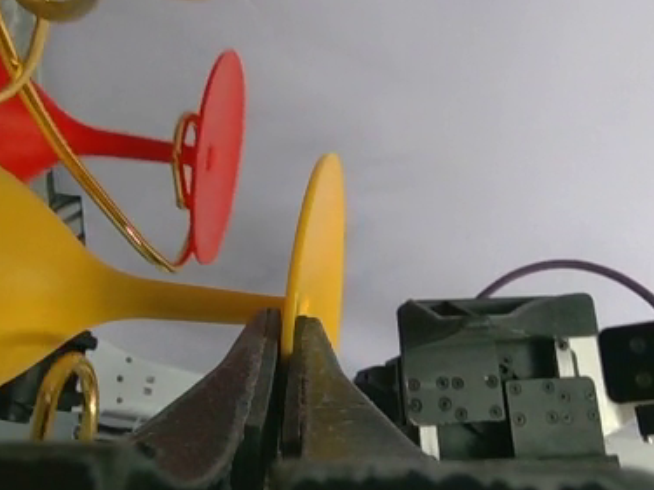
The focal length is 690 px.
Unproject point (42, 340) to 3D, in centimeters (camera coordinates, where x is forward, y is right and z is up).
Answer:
(16.2, -6.8, -2.3)

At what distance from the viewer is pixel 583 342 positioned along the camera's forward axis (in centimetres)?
35.6

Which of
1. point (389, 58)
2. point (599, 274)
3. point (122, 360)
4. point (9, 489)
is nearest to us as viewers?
point (9, 489)

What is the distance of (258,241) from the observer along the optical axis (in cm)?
82.8

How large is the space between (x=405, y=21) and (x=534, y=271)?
1.069ft

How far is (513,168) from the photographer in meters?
0.769

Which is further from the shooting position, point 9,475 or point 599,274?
point 599,274

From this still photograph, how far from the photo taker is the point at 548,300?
34.0cm

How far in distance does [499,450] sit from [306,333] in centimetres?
25.0

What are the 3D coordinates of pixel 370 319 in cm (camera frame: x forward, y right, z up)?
(86.2, 5.5, -9.4)

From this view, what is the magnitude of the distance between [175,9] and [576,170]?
47.5 cm

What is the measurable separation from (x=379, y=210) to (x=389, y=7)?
0.743 feet

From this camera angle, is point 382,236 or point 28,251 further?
point 382,236

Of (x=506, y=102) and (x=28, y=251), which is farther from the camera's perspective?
(x=506, y=102)

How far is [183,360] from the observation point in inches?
35.17

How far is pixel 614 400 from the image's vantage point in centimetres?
36.6

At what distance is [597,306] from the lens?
0.830 meters

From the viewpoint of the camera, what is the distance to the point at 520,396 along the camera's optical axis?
1.118 feet

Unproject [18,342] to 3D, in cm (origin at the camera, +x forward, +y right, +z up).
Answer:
(15.7, -7.2, -2.3)

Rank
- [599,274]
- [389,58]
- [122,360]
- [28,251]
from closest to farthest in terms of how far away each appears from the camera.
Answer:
1. [28,251]
2. [122,360]
3. [389,58]
4. [599,274]

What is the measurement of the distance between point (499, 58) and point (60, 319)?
648 millimetres

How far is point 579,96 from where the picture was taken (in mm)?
730

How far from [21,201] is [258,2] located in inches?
24.02
